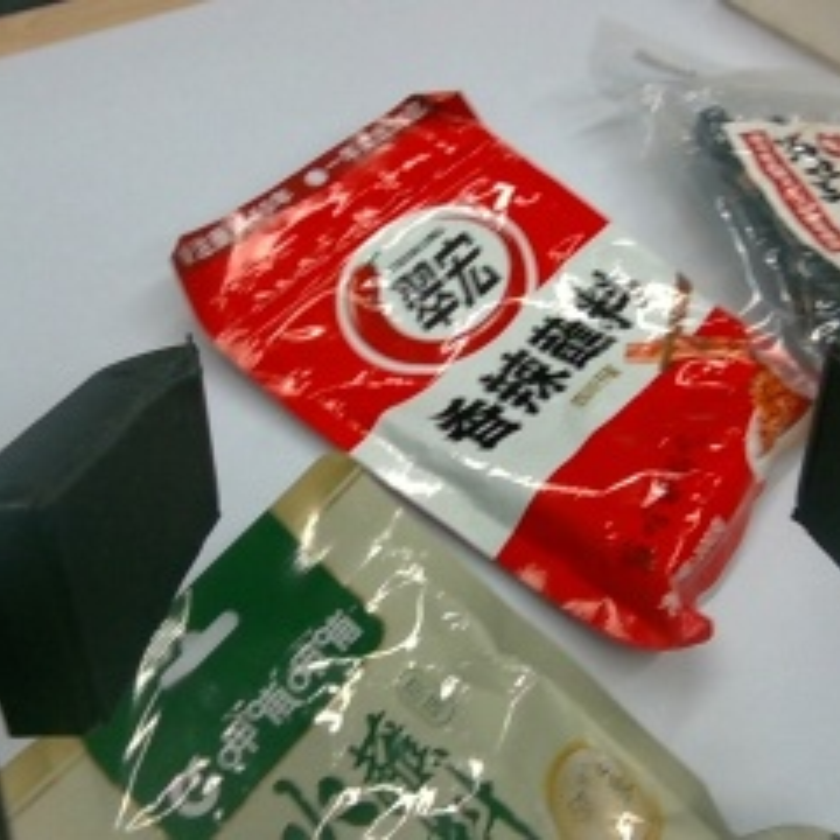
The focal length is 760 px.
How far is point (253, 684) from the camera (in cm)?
19.8
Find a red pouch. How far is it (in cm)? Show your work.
Position in the image: (470, 330)
Edge pixels: (285, 179), (737, 545)
Size in pixels = √((737 − 285)² + (545 − 179)²) = 582 px
Physical size ≈ 21.2 cm
Distance from the camera = focal length × physical size / size in pixels = 760 × 21.2 / 582 = 27.7 cm
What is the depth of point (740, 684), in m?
0.221
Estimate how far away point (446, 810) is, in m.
0.191
